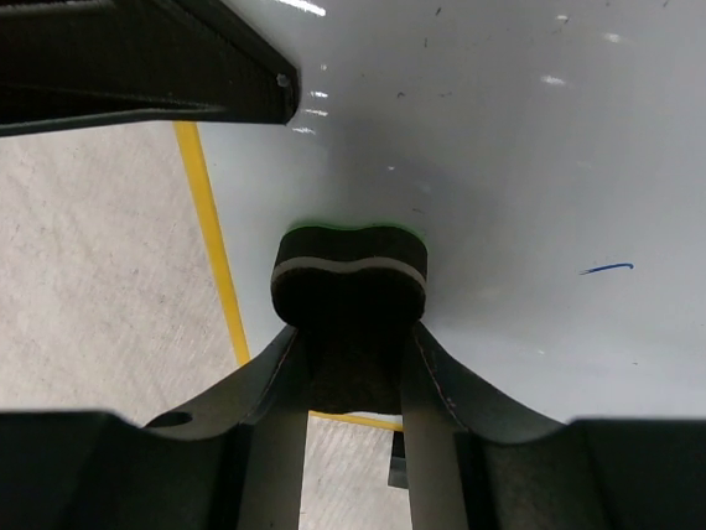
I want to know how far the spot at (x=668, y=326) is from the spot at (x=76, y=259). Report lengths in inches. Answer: roughly 9.9 in
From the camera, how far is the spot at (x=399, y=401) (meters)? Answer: roughly 0.143 m
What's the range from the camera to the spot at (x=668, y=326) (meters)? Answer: roughly 0.131 m
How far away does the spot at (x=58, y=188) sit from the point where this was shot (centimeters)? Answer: roughly 23.9 cm
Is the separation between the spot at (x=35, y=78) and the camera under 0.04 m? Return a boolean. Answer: false
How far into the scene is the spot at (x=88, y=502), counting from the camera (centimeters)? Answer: roughly 3.2 cm
